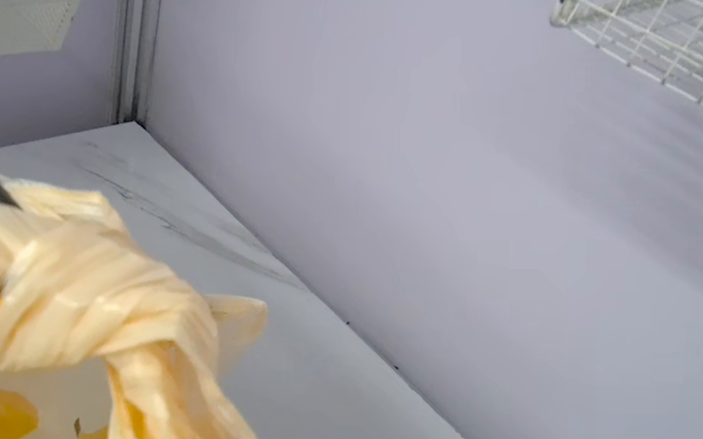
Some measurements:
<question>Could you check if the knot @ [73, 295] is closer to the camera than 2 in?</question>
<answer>No.</answer>
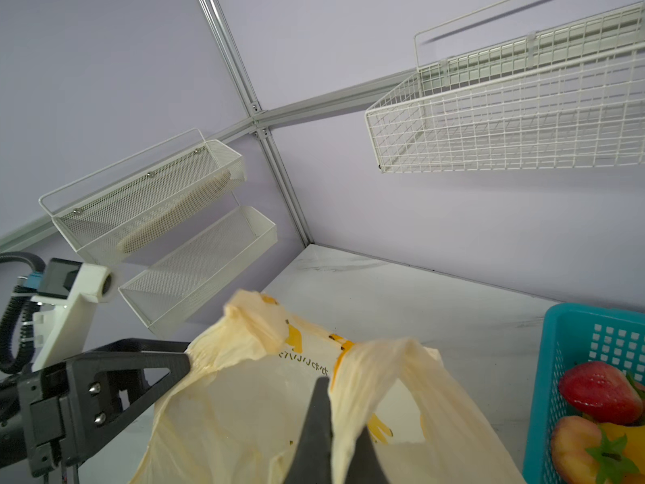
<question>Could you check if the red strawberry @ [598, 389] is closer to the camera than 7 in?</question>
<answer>No.</answer>
